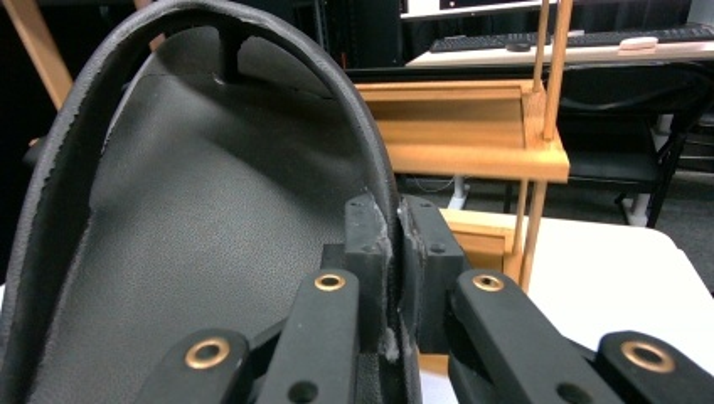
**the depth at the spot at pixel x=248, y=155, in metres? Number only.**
0.170

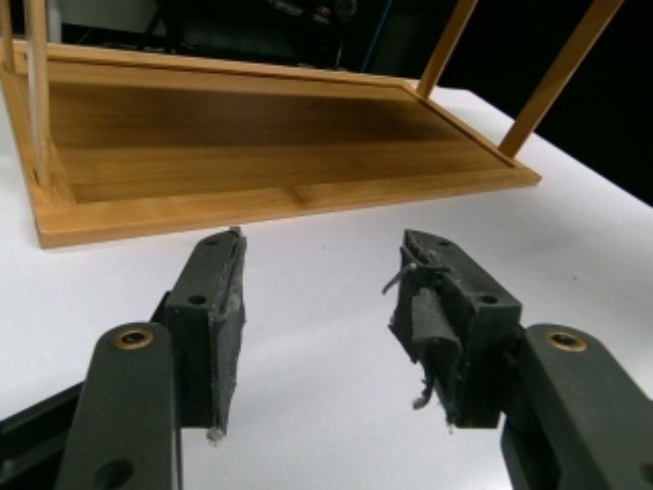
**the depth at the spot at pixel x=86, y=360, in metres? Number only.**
0.168

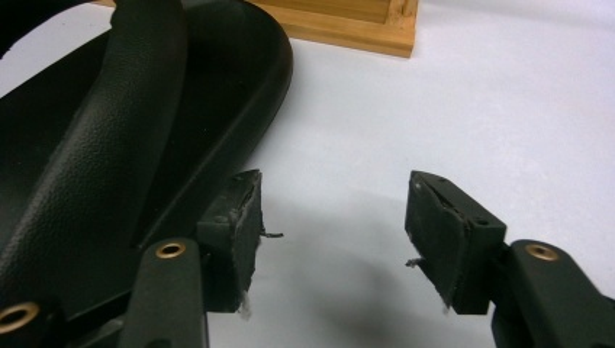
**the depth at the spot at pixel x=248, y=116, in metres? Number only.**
0.141

